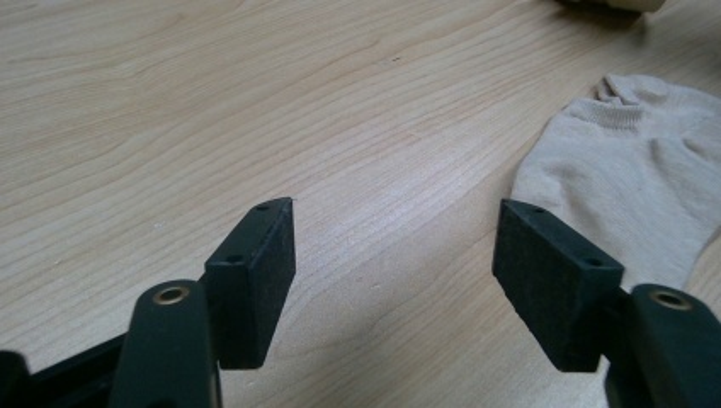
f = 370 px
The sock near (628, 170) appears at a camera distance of 7 inches.
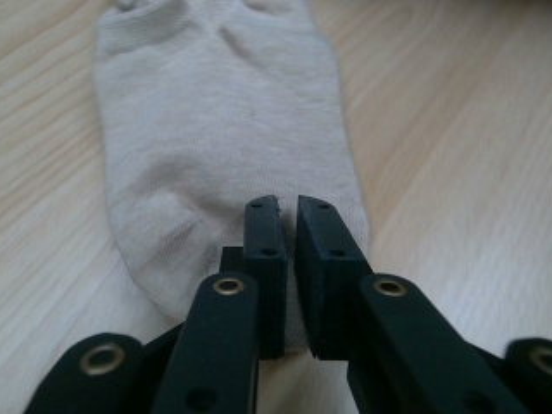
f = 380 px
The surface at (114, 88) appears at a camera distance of 5 inches.
